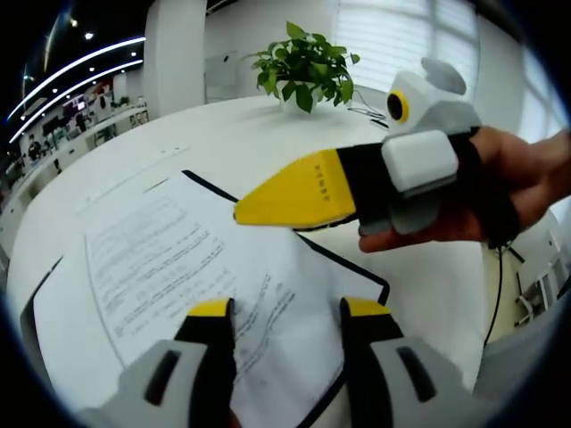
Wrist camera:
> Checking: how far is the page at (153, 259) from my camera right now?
Its depth is about 5 inches.
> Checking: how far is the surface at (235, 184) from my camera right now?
Its depth is about 10 inches.
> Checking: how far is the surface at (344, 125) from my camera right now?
Its depth is about 22 inches.
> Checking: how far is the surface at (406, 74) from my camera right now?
Its depth is about 4 inches.
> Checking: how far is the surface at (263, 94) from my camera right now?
Its depth is about 92 inches.
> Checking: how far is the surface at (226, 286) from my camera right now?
Its depth is about 5 inches.
